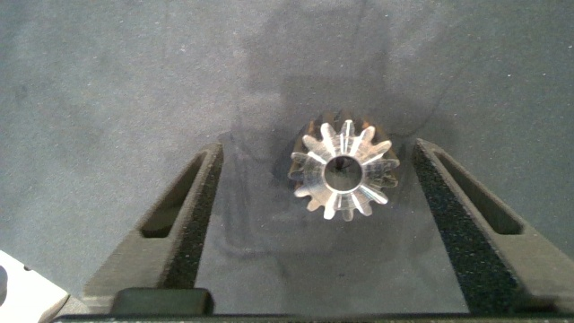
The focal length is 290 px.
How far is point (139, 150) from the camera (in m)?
0.145
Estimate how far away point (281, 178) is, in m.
0.142
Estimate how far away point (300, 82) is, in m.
0.124
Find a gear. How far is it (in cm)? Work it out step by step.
Location: (343, 170)
Edge pixels: (298, 165), (391, 173)
Apparent span = sqrt((391 - 298)^2 + (173 - 165)^2) = 93 px
True span: about 3.5 cm
Distance from the camera = focal length * true span / apparent span = 290 * 3.5 / 93 = 10.9 cm
